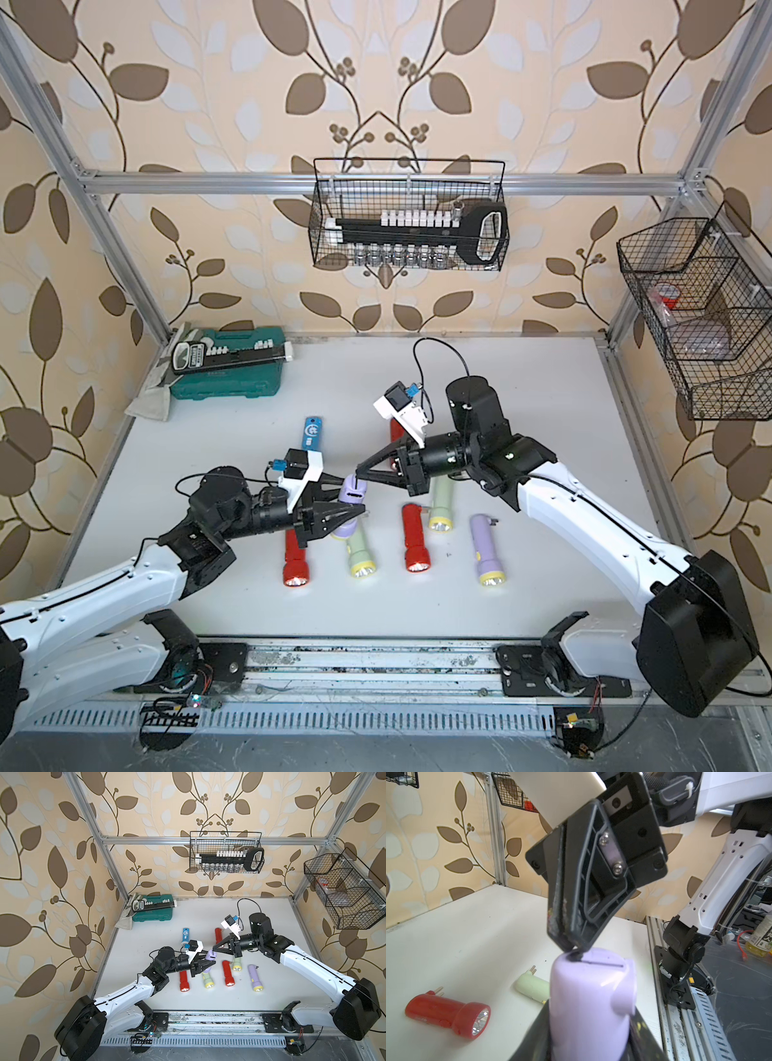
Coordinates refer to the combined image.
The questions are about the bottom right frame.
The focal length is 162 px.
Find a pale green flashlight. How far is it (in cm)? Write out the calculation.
Position in the image: (532, 987)
Edges: (525, 995), (543, 980)
Size in the image = sqrt((543 - 525)^2 + (995 - 980)^2) = 23 px
Real size ≈ 4.5 cm
Distance from the camera = focal length * real size / size in the image = 162 * 4.5 / 23 = 31.7 cm
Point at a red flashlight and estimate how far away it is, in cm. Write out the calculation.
Position in the image: (441, 1012)
Edges: (409, 1002), (487, 1025)
Size in the image = sqrt((487 - 409)^2 + (1025 - 1002)^2) = 81 px
Real size ≈ 12.8 cm
Distance from the camera = focal length * real size / size in the image = 162 * 12.8 / 81 = 25.6 cm
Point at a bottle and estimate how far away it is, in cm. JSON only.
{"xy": [769, 932], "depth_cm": 55.2}
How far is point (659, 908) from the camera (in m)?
0.70
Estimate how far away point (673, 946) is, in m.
0.39
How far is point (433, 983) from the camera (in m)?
0.32
